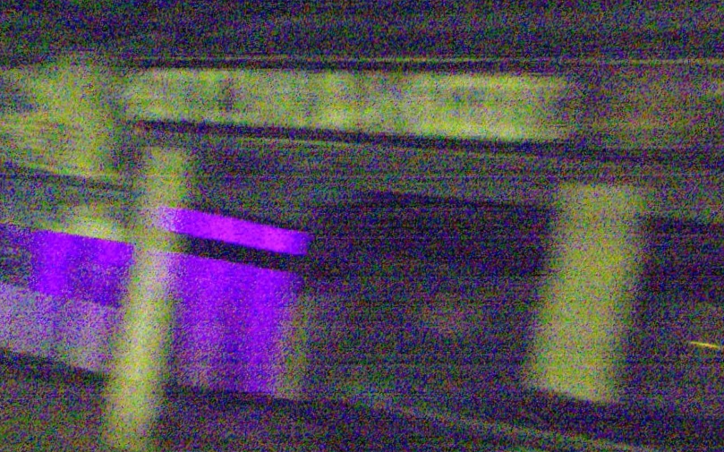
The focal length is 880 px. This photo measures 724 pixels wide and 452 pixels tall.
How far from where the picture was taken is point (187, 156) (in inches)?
351

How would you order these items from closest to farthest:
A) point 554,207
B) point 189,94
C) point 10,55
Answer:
point 10,55
point 189,94
point 554,207

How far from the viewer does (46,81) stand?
1032cm

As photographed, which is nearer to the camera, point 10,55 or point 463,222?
point 10,55

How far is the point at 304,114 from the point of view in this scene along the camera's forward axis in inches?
272

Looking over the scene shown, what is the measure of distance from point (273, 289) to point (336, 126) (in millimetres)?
5214

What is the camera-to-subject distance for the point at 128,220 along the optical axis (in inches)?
434

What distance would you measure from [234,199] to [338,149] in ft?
14.7

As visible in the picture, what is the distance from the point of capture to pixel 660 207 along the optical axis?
7556 millimetres

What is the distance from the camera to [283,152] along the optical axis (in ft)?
25.4

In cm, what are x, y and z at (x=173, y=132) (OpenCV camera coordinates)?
(-163, -77, 776)

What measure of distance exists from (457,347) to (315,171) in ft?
13.6

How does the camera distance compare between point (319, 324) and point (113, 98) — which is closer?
point (113, 98)

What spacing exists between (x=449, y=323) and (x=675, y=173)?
3.27 meters

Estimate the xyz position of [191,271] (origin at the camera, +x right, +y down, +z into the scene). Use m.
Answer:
(-2.16, 0.56, 11.19)

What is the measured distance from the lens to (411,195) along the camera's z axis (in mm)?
8913

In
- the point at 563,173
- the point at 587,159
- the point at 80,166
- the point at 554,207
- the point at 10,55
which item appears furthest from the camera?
the point at 80,166

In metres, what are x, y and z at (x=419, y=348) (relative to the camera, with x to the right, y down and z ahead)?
(0.56, 1.16, 8.63)

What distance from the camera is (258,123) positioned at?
285 inches

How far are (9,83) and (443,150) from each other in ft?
19.6

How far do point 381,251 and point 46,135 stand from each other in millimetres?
4232

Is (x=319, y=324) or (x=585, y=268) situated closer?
(x=585, y=268)

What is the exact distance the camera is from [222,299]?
11.4 metres
